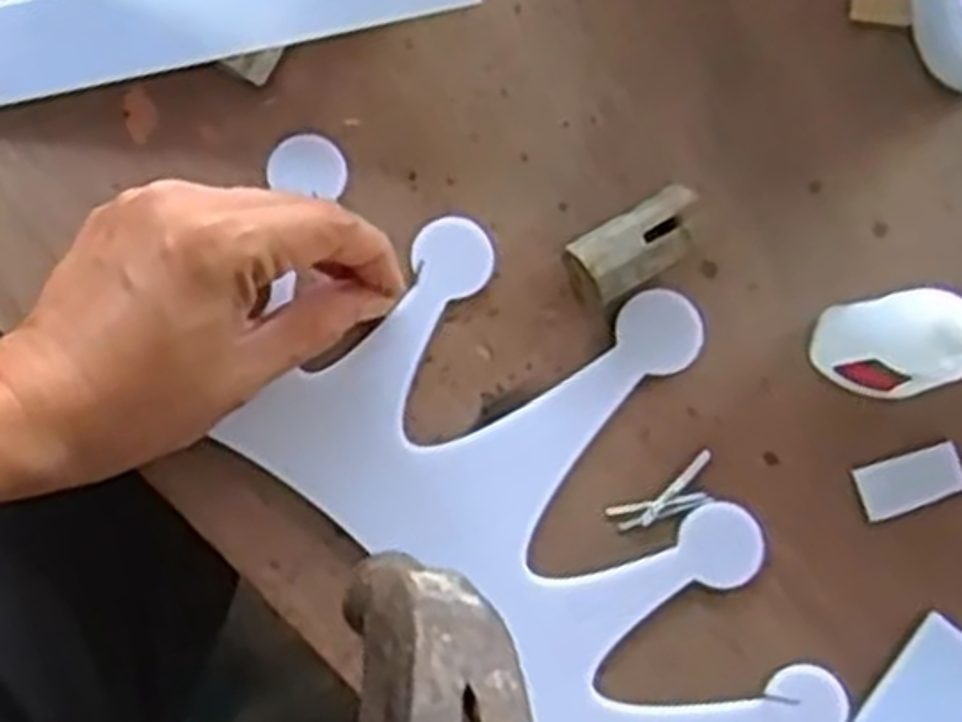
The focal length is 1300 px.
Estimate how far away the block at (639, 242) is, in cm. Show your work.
Opposite edges: (573, 281), (698, 197)
Actual span ≈ 5.6 cm
Span in pixels = √((698 − 573)² + (281 − 197)²) = 151 px
Depth = focal length × actual span ÷ span in pixels = 1300 × 5.6 ÷ 151 = 48.2 cm
